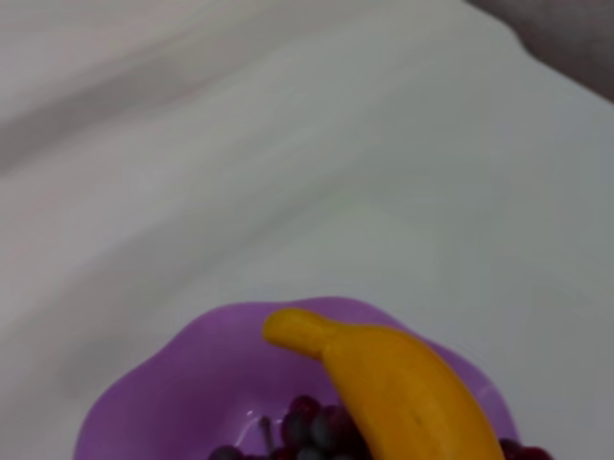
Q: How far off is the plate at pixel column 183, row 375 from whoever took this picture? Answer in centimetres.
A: 30.9 centimetres
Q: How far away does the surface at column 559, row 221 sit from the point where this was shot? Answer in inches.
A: 16.6 inches
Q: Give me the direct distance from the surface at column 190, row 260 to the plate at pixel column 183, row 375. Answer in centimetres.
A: 10.9 centimetres
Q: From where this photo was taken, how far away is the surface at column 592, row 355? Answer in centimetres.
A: 35.6 centimetres
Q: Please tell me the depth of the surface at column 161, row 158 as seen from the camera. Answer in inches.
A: 18.2 inches
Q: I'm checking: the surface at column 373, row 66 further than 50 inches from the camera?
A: No
